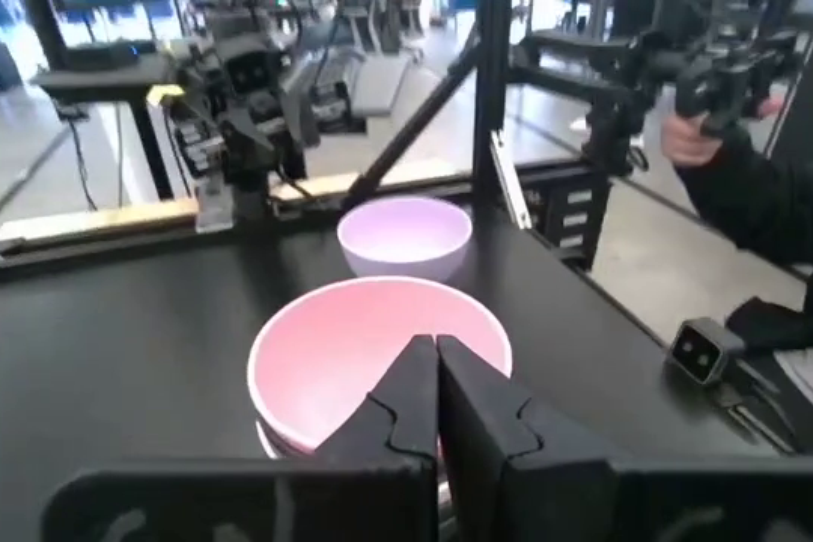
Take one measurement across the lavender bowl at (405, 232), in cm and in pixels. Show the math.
Physical size ≈ 14.8 cm
Edge pixels: (337, 233), (466, 241)
Size in pixels = √((466 - 337)² + (241 - 233)²) = 129 px
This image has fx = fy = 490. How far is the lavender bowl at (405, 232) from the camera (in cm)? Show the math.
Distance = focal length × physical size / size in pixels = 490 × 14.8 / 129 = 56.2 cm
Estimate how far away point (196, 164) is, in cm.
50.5
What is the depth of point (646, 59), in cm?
70.1
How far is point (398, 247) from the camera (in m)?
0.608
